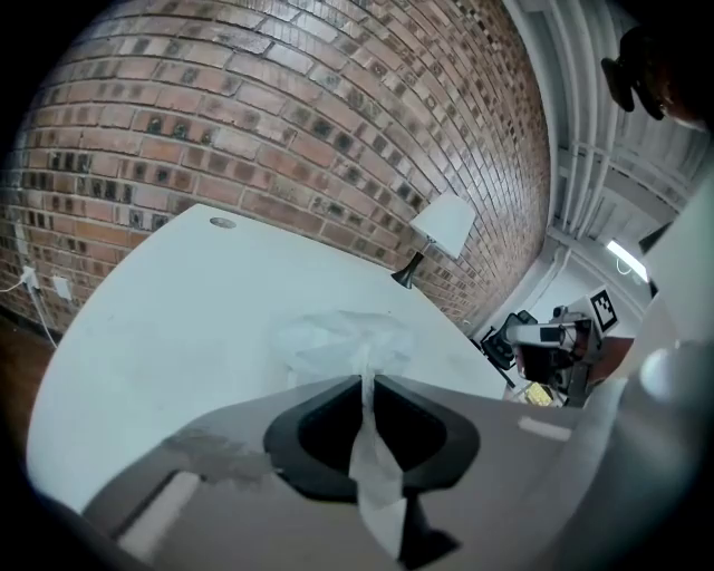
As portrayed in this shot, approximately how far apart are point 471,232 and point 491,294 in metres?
1.463

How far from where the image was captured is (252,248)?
27.6 centimetres

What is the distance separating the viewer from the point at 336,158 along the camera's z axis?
0.383m

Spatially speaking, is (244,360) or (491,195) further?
(491,195)

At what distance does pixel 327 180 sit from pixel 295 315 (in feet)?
1.301

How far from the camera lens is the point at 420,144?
1.434 feet

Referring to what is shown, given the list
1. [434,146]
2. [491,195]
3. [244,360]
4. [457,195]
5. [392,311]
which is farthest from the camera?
[491,195]

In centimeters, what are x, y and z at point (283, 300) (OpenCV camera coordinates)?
(-10.7, 1.2, 21.6)

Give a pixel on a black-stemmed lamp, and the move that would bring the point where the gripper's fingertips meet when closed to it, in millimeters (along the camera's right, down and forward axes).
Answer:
[445,226], offset (257, -260, 376)

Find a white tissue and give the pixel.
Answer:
(340, 340)

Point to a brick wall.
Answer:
(280,113)

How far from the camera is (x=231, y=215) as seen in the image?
13.06 inches

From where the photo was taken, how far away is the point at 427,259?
2.676 ft

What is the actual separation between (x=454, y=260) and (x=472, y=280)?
0.473 meters

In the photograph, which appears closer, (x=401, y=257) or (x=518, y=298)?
(x=401, y=257)

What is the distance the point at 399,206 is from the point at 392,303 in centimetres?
37.6

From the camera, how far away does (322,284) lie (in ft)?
1.011

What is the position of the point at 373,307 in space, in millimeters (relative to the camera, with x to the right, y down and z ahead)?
(22, 32, 342)

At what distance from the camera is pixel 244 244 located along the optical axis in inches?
10.64

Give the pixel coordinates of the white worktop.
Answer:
(157, 325)

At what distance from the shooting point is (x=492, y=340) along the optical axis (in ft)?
7.068
